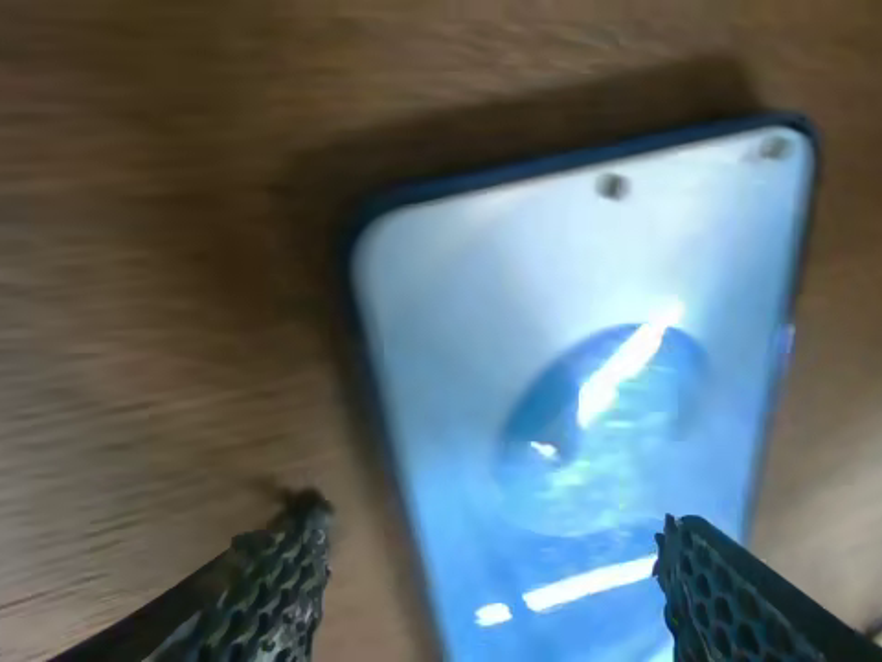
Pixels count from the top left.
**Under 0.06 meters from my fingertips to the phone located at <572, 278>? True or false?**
True

